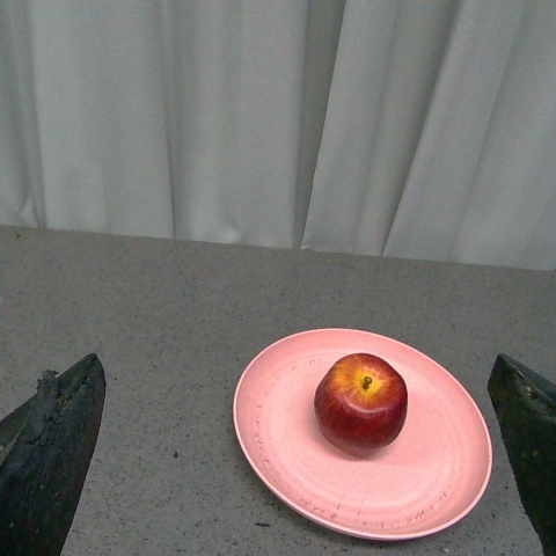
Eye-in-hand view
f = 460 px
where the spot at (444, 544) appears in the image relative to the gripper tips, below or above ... Below.
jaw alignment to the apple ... 8.2 centimeters right, 19.9 centimeters down.
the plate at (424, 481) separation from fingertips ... 35.2 centimeters.
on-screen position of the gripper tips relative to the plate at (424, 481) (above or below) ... Above.
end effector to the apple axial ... 20.4 centimeters.
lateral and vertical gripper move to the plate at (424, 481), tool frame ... 13.9 centimeters right, 27.2 centimeters down.
